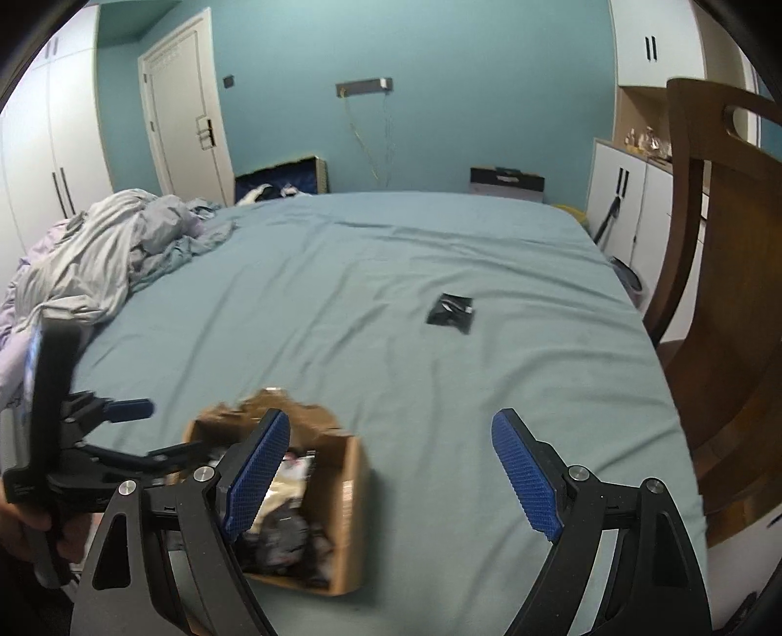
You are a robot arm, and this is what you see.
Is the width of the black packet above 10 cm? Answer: No
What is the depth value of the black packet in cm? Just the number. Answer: 42.5
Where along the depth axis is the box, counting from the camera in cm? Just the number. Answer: 20.5
